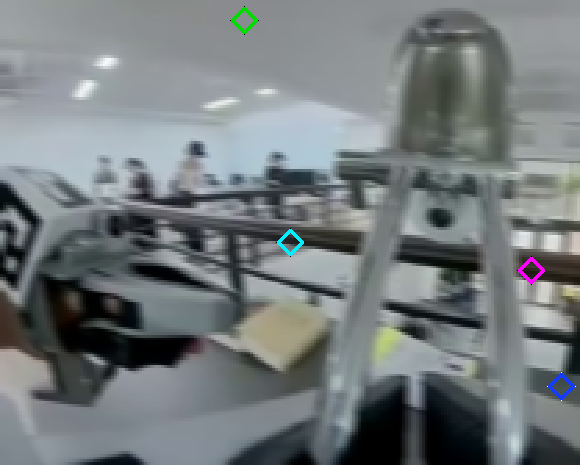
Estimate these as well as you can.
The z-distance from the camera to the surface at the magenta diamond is 58 cm.
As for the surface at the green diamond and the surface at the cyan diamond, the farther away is the surface at the green diamond.
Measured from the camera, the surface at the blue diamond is 45 cm away.
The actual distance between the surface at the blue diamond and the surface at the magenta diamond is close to 31 cm.
